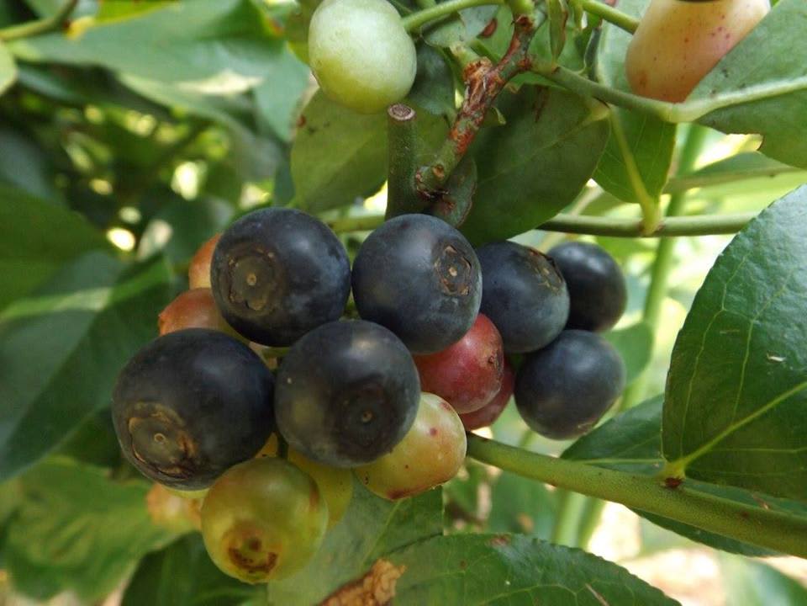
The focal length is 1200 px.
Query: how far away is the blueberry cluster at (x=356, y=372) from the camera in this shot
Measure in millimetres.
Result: 113 millimetres
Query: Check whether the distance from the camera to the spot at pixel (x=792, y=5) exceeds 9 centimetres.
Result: yes
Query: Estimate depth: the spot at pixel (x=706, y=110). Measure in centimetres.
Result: 13.8 centimetres
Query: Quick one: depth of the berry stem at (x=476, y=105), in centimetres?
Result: 12.5 centimetres
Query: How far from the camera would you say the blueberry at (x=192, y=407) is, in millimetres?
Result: 115 millimetres
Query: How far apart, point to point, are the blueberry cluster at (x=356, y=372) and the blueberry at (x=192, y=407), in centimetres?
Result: 1.6 centimetres
